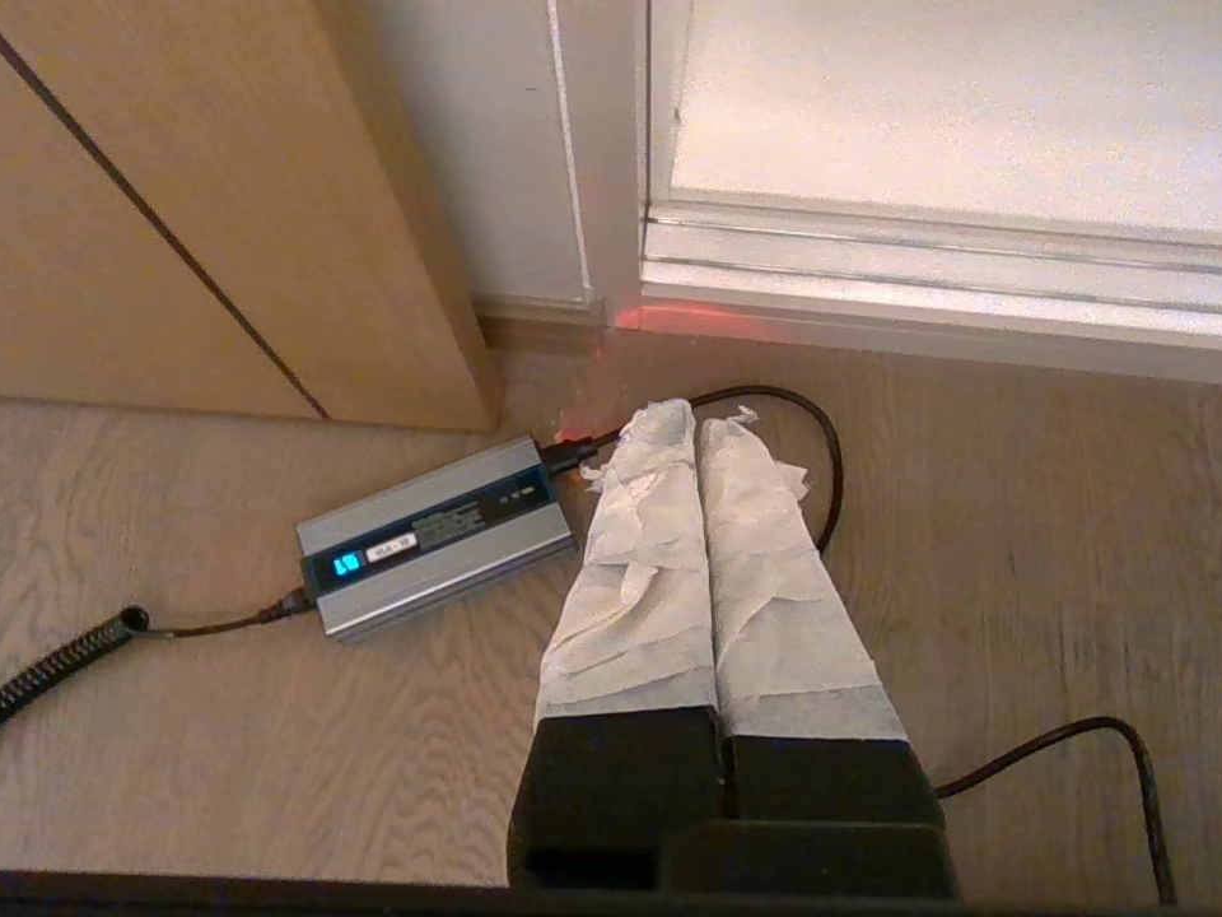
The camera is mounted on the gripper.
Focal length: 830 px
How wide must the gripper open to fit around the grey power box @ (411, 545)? Around 0.108 metres across.
